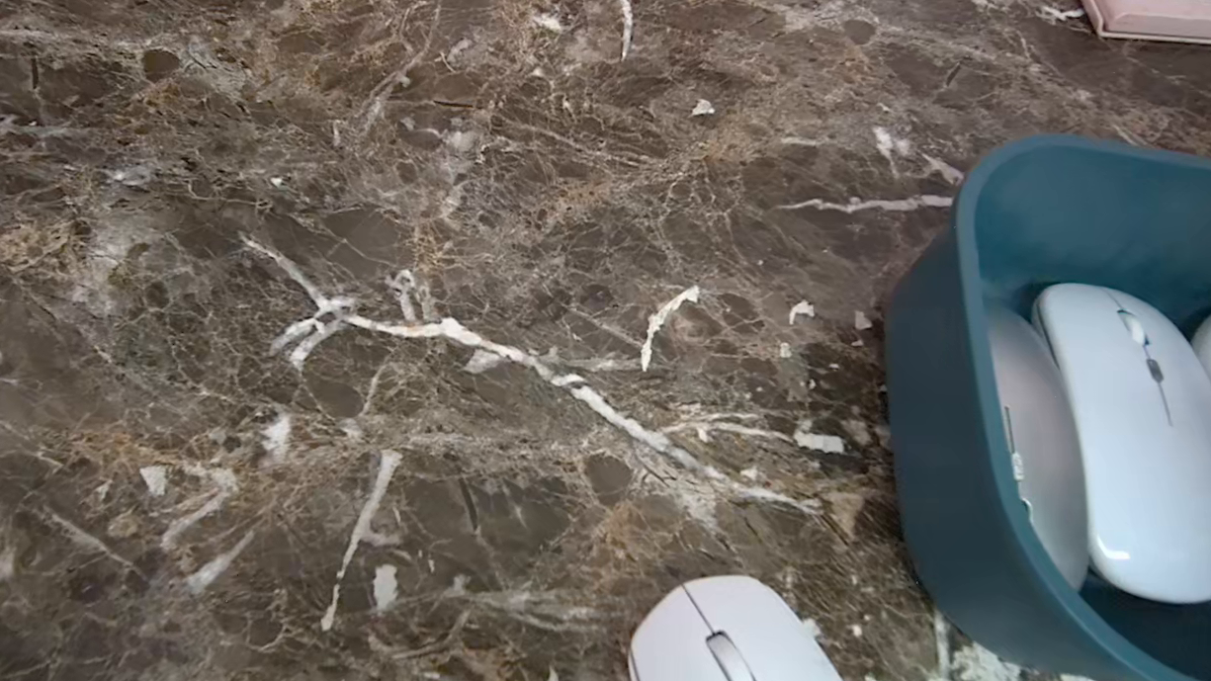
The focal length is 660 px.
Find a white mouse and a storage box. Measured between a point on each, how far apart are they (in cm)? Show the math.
White mouse: pixel (1167, 539), depth ≈ 20.7 cm
Storage box: pixel (1200, 233), depth ≈ 24.2 cm
Offset across the image ≈ 10.6 cm
Depth offset = 24.2 - 20.7 = 3.5 cm
Straight-line distance = sqrt(offset across the image^2 + depth offset^2) = sqrt(10.6^2 + 3.5^2) = 11.2 cm
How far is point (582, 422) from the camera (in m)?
0.24
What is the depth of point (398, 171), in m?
0.27
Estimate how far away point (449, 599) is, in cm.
20.8
